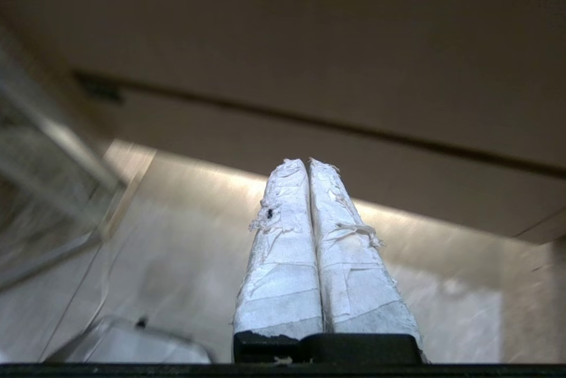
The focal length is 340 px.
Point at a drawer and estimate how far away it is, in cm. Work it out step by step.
Pixel: (360, 174)
Endpoints: (117, 119), (555, 211)
Size in pixels = √((555 - 117)² + (211 - 119)²) = 448 px
Physical size ≈ 97.0 cm
Depth = focal length · physical size / size in pixels = 340 · 97.0 / 448 = 73.6 cm
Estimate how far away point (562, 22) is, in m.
0.338
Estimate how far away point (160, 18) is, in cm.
50.8
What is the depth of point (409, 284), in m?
0.934
